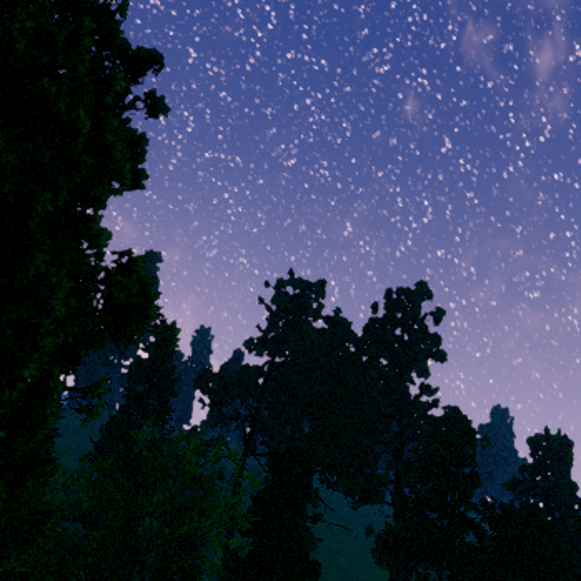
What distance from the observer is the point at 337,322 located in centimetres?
8296

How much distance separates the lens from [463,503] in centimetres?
6690

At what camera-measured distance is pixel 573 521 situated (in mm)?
88972

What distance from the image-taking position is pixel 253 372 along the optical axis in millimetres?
81175

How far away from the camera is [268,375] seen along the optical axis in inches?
3237

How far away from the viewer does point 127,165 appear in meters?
15.0

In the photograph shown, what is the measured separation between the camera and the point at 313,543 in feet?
256
